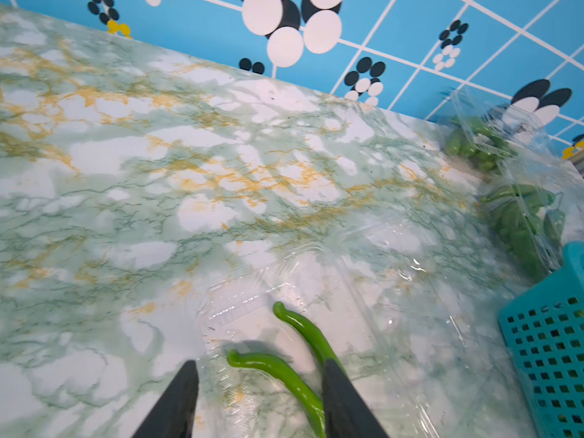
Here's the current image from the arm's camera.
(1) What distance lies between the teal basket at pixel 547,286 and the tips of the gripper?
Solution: About 34.2 cm straight-line.
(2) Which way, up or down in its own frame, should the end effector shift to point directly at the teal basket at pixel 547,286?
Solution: The gripper should go down.
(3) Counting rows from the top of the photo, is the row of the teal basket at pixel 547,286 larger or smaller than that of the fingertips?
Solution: The row number is smaller for the teal basket at pixel 547,286.
